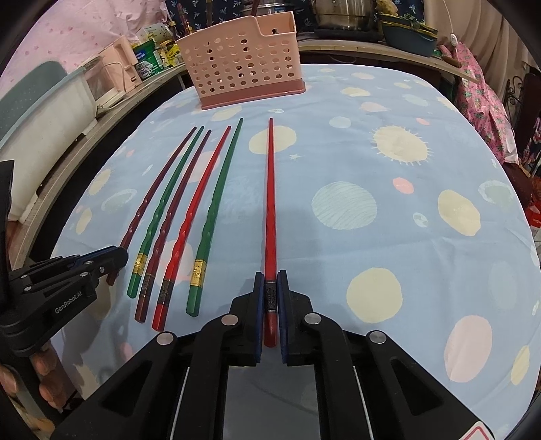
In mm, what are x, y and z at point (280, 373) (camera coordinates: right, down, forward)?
(5, 82, 97)

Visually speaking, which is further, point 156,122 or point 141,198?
point 156,122

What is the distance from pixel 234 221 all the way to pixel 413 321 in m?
0.145

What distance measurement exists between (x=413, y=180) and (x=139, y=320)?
0.252 m

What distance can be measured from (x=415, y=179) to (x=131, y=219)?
287 mm

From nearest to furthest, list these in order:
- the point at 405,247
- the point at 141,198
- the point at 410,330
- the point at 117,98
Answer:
the point at 410,330
the point at 405,247
the point at 141,198
the point at 117,98

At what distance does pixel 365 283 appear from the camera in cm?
11.5

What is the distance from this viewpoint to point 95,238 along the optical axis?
194 millimetres

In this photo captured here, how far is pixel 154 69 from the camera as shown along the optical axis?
615 millimetres

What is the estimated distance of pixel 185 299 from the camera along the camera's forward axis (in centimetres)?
13.3

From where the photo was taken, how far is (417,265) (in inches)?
4.40

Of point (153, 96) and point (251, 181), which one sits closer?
point (251, 181)

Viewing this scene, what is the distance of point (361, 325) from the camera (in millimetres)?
102

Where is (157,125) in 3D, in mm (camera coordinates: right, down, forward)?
(-230, -204, 339)

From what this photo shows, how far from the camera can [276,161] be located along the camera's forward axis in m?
0.191

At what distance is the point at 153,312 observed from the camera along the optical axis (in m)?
0.131

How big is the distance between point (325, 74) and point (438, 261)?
0.395 m

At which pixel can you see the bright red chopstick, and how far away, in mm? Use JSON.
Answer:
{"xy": [271, 203], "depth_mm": 163}
